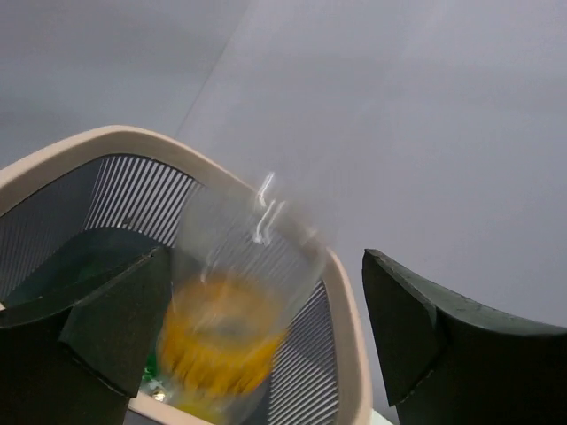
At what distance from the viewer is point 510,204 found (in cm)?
55.2

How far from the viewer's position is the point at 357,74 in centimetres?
54.9

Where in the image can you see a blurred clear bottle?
[232,323]

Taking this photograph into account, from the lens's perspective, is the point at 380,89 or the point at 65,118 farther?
the point at 380,89

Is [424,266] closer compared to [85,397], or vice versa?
[85,397]

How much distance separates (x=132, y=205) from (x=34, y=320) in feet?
0.924

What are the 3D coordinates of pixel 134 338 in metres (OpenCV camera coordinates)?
(-0.047, 0.041, 0.115)

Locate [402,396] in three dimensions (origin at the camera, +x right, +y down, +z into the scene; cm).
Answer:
(3.7, 5.2, 10.0)

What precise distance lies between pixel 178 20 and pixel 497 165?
1.671ft

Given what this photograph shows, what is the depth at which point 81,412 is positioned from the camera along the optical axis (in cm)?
8.5

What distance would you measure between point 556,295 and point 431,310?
669 millimetres

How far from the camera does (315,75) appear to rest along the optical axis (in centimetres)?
56.4

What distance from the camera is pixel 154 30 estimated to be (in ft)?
1.342

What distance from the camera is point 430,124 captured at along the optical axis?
1.794ft

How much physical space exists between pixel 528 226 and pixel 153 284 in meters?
0.621

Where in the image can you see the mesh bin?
[350,336]

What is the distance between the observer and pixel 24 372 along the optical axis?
0.066m

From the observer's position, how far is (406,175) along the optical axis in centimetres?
58.1
